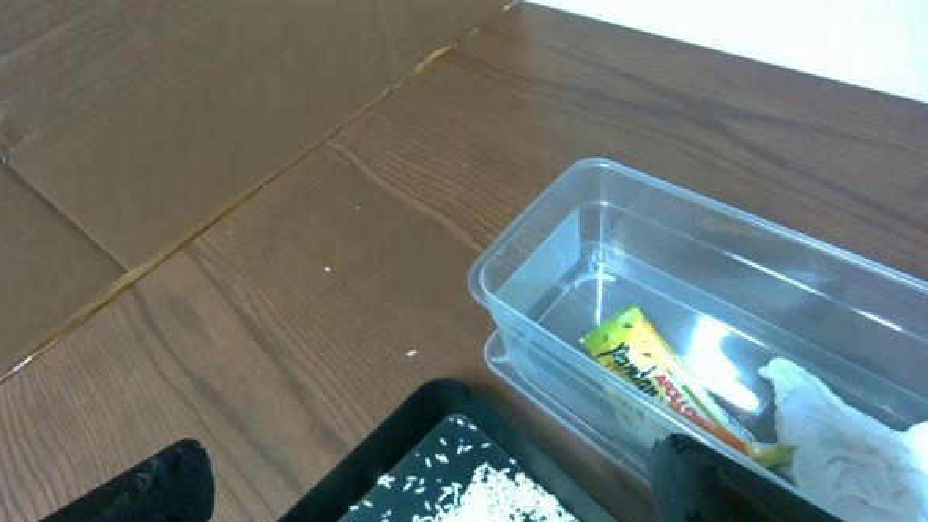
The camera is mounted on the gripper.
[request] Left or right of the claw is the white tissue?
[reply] right
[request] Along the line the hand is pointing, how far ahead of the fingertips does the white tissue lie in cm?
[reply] about 12.8 centimeters
